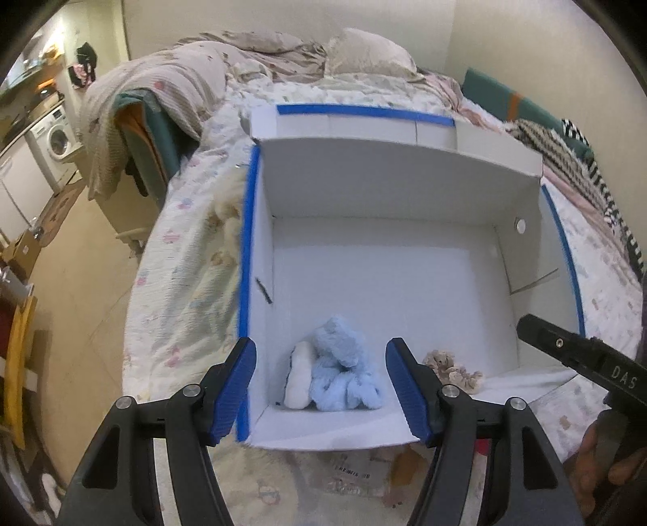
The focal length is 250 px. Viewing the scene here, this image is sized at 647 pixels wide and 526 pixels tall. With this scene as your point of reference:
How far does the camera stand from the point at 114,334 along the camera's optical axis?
70.5cm

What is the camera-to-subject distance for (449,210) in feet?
0.928

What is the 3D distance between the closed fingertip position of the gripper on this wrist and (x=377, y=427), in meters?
0.084

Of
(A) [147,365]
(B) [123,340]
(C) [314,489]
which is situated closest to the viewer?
(C) [314,489]

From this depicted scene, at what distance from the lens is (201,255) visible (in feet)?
0.999

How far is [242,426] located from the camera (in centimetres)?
12.2

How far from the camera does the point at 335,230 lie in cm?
29.5

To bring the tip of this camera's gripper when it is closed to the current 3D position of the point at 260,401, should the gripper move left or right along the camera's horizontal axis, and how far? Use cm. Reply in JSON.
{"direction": "left", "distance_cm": 4.7}

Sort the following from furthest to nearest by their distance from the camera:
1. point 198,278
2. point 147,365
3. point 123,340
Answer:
point 123,340 > point 198,278 > point 147,365

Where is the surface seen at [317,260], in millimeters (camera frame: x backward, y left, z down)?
(-282, 4, -17)

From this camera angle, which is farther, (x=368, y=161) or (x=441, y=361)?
(x=441, y=361)

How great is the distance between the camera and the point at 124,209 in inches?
26.24

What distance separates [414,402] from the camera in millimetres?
74

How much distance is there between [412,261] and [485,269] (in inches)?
4.55

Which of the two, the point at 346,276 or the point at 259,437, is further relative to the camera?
the point at 346,276

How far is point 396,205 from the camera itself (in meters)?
0.277

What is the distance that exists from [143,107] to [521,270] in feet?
2.120

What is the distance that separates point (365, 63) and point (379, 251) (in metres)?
1.009

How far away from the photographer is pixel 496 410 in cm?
6.1

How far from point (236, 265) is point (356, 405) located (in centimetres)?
21.4

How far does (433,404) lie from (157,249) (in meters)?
0.358

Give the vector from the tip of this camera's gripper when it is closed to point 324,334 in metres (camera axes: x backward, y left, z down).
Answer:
(-0.082, -0.003, 0.017)

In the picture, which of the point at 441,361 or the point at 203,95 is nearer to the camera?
the point at 441,361

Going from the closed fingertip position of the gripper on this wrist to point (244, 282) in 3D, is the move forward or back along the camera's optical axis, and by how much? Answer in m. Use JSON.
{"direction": "forward", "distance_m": 0.020}

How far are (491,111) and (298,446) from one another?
5.150ft

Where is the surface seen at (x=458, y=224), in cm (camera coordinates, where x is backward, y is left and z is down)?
(-30.9, -19.4, -7.2)

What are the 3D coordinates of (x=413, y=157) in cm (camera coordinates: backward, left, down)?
(-20.5, -8.7, -11.1)
